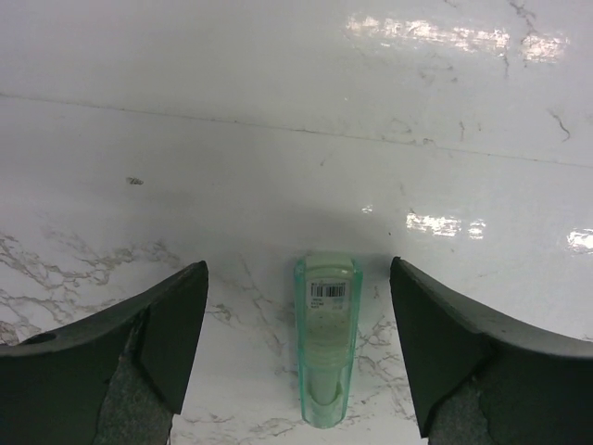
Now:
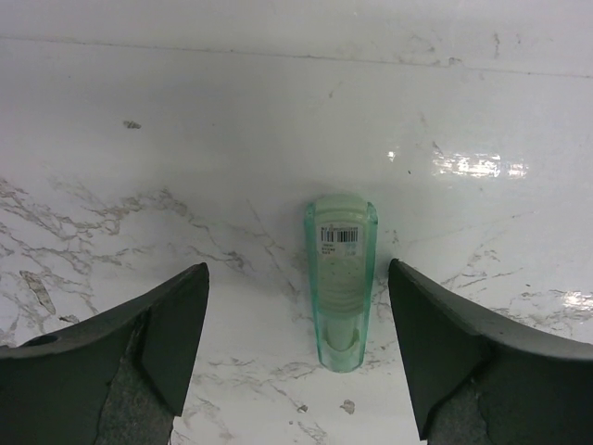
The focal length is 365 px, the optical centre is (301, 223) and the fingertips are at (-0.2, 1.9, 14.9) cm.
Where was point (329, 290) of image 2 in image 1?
[316, 344]
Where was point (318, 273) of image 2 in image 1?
[306, 326]
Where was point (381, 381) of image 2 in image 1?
[360, 437]
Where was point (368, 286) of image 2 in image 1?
[352, 340]
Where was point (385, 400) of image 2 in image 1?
out of view
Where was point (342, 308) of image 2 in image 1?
[327, 361]
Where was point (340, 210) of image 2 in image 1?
[329, 267]
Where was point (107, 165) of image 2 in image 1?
[104, 217]
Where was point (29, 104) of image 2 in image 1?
[34, 157]
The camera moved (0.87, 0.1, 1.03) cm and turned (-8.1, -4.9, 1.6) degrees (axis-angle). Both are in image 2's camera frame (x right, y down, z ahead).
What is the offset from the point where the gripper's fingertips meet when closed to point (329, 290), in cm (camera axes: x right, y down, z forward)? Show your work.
In image 1: (316, 344)
Lens distortion: small
Corrected for the turn = (316, 344) rotated by (8.1, 4.9, -1.6) degrees = (349, 289)
Parallax in x = 349 − 329 = 20 px
Pixels from centre = 349 − 301 = 48 px
Depth = (focal length × move right − pixels from centre × move ahead) ÷ parallax = (365 × 0.87 − 48 × 1.03) ÷ 20 = (317.55 − 49.44) ÷ 20 = 268.11 ÷ 20 = 13.4 cm
Right of the camera = (x − centre x) × depth ÷ focal length = (329 − 301) × 13.4 ÷ 365 = 1.0 cm
Down from the camera = (y − centre y) × depth ÷ focal length = (290 − 223) × 13.4 ÷ 365 = 2.5 cm
From the fingertips = (right, down, depth) − fingertips = (1.0, 2.5, 13.4) − (-0.2, 1.9, 14.9) = (1.2, 0.6, -1.5) cm
Would closing now pinch that exact spot? yes
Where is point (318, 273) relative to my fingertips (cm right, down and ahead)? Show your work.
In image 1: (306, 326)
Lens distortion: small
Corrected for the turn = (306, 326) rotated by (8.1, 4.9, -1.6) degrees = (339, 272)
Parallax in x = 339 − 318 = 21 px
Pixels from centre = 339 − 301 = 38 px
Depth = (focal length × move right − pixels from centre × move ahead) ÷ parallax = (365 × 0.87 − 38 × 1.03) ÷ 21 = (317.55 − 39.14) ÷ 21 = 278.41 ÷ 21 = 13.3 cm
Right of the camera = (x − centre x) × depth ÷ focal length = (318 − 301) × 13.3 ÷ 365 = 0.6 cm
Down from the camera = (y − centre y) × depth ÷ focal length = (273 − 223) × 13.3 ÷ 365 = 1.8 cm
From the fingertips = (right, down, depth) − fingertips = (0.6, 1.8, 13.3) − (-0.2, 1.9, 14.9) = (0.8, -0.1, -1.6) cm
Would closing now pinch that exact spot? maybe
